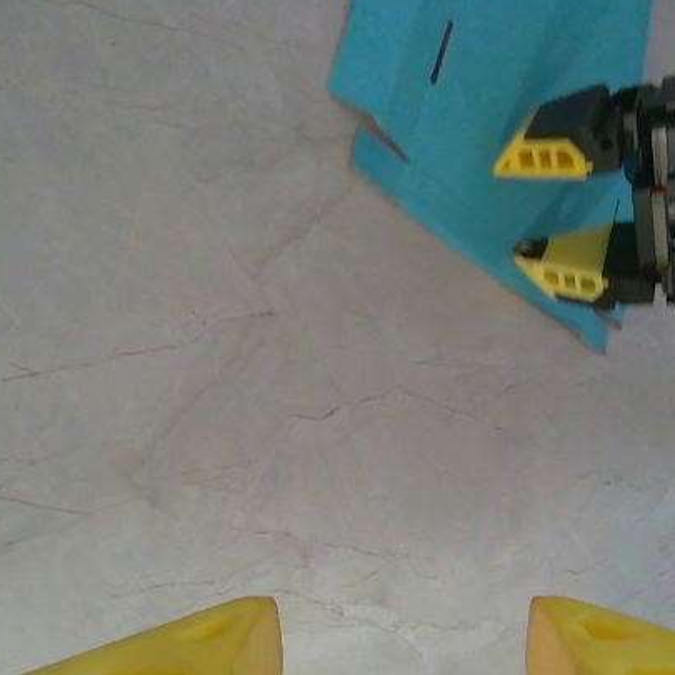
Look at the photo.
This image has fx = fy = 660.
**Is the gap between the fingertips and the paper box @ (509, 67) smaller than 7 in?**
No

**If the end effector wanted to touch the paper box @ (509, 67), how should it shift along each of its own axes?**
2.6 in right, 2.9 in up and 14.4 in forward

